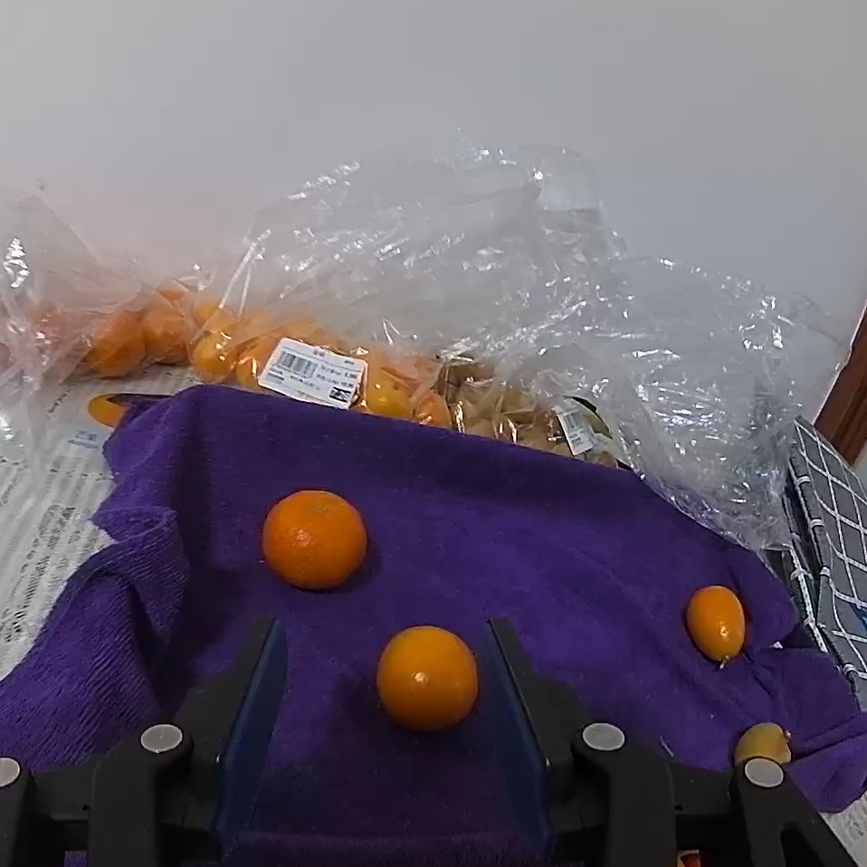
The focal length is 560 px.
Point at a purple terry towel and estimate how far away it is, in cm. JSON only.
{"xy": [367, 811], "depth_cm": 14.6}
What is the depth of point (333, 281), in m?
0.347
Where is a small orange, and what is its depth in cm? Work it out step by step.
Pixel: (311, 538)
Edge pixels: (262, 540), (366, 540)
Size in pixels = 366 - 262 = 104 px
Actual size ≈ 3.9 cm
Distance = focal length · actual size / size in pixels = 560 · 3.9 / 104 = 21.0 cm
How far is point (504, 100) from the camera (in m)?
0.341
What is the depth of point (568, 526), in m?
0.304
